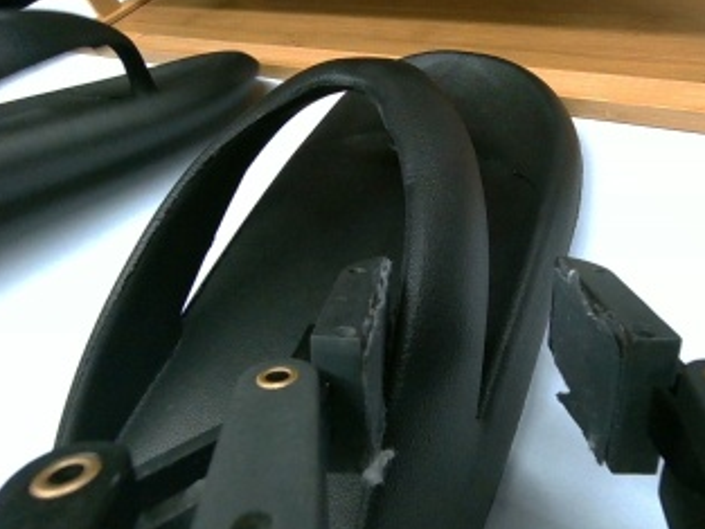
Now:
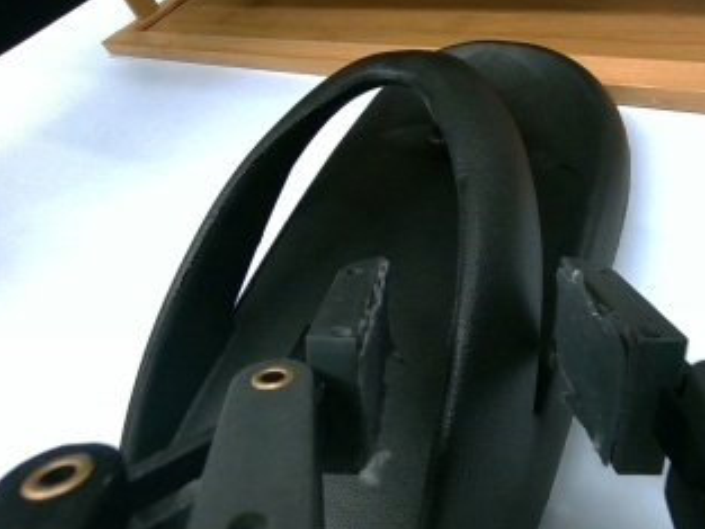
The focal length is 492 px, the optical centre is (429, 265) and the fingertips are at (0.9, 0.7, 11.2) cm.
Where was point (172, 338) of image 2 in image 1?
[114, 342]
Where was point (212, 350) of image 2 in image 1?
[157, 355]
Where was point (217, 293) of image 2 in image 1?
[164, 297]
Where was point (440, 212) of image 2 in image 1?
[395, 218]
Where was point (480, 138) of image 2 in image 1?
[430, 145]
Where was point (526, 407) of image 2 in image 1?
[469, 412]
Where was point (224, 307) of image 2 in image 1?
[170, 311]
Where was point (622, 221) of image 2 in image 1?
[573, 230]
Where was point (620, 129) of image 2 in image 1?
[574, 140]
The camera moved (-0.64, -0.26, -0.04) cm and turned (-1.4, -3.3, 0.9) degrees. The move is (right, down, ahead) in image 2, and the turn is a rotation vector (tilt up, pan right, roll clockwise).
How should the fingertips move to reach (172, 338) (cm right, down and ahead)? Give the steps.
Same point in image 1: (114, 342)
Lens distortion: small, but there's too little parallax to triangulate reliably
Depth: about 15.7 cm
Right of the camera = (x - centre x) * depth / focal length = (172 - 429) * 15.7 / 492 = -8.2 cm
Down from the camera = (y - centre y) * depth / focal length = (338 - 265) * 15.7 / 492 = 2.3 cm
From the fingertips = (right, down, depth) - fingertips = (-8.2, 2.3, 15.7) - (0.9, 0.7, 11.2) = (-9.1, 1.6, 4.5) cm
Would the fingertips close on that exact spot? no
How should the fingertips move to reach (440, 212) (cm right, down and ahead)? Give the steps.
Same point in image 1: (395, 218)
Lens distortion: small
With the camera's turn undone = (395, 218) rotated by (1.4, 3.3, -0.9) degrees = (423, 206)
Shift in x = 423 - 440 = -17 px
Pixels from centre = 423 - 429 = -6 px
Depth = (focal length * move right - pixels from centre * move ahead) / shift = (492 * (-0.64) - (-6) * (-0.04)) / (-17) = (-314.88 - 0.24) / (-17) = -315.12 / (-17) = 18.5 cm
Right of the camera = (x - centre x) * depth / focal length = (440 - 429) * 18.5 / 492 = 0.4 cm
Down from the camera = (y - centre y) * depth / focal length = (212 - 265) * 18.5 / 492 = -2.0 cm
From the fingertips = (right, down, depth) - fingertips = (0.4, -2.0, 18.5) - (0.9, 0.7, 11.2) = (-0.5, -2.7, 7.3) cm
Would the fingertips close on that exact spot? no
